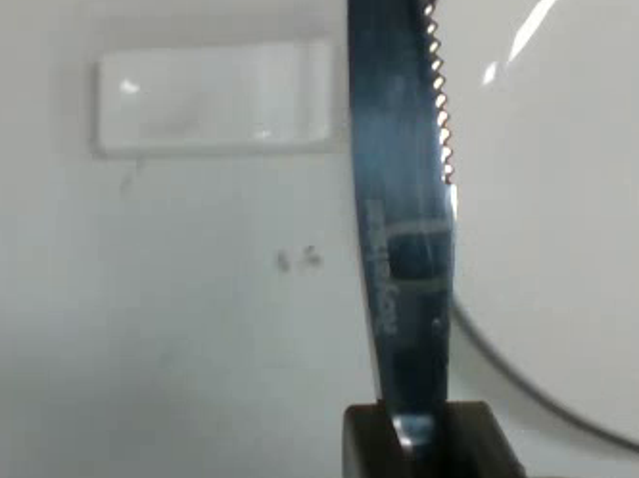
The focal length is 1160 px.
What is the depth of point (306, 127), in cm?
34.7
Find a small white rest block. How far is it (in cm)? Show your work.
Location: (263, 96)
Edge pixels: (98, 107), (332, 93)
Size in pixels = sqrt((332 - 98)**2 + (107 - 93)**2) = 234 px
Real size ~ 7.4 cm
Distance from the camera = focal length * real size / size in pixels = 1160 * 7.4 / 234 = 36.7 cm
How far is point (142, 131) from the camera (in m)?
0.359
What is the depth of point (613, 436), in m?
0.346
